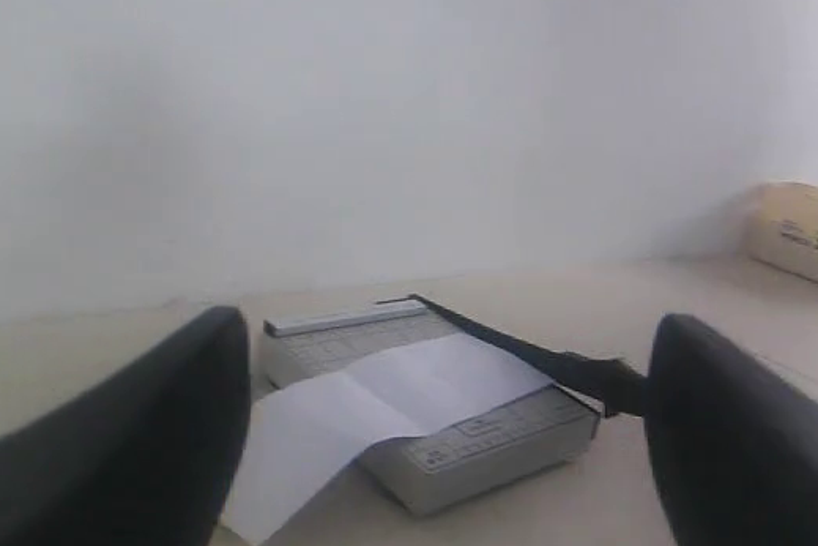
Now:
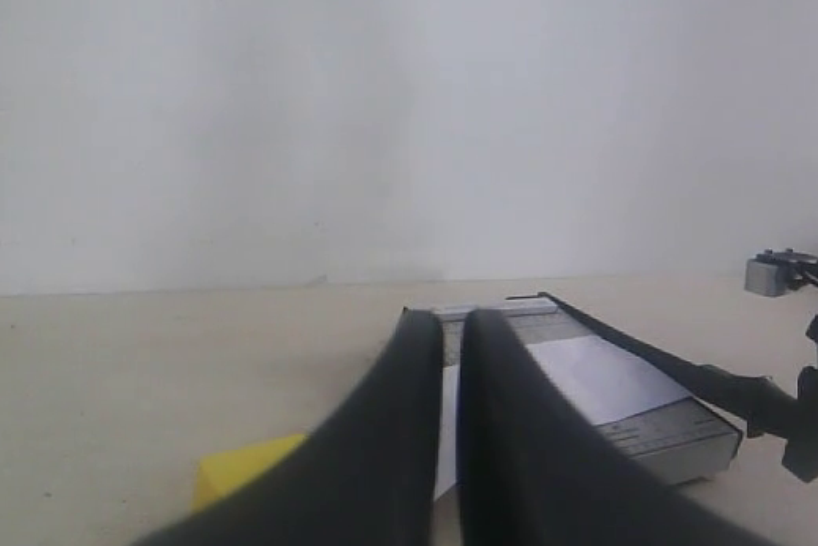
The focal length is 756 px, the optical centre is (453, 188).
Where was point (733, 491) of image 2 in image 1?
[594, 472]
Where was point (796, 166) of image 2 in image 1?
[650, 157]
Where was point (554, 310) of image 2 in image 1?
[422, 311]
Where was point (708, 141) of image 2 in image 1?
[567, 137]
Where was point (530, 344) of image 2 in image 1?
[394, 347]
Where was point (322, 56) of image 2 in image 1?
[163, 64]
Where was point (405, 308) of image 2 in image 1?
[270, 321]
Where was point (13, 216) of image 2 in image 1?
out of view
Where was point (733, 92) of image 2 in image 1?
[587, 89]
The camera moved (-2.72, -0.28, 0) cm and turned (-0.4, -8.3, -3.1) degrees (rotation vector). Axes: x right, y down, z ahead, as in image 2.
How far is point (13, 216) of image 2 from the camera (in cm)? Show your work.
In image 1: out of view, so can't triangulate
Depth by eye ≈ 60.4 cm
